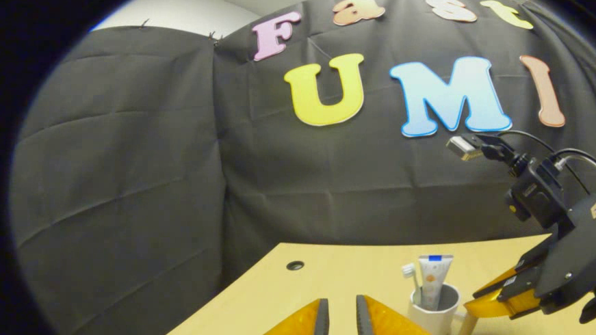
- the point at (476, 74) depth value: 52 centimetres
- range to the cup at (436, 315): 21 centimetres
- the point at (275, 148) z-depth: 93 centimetres
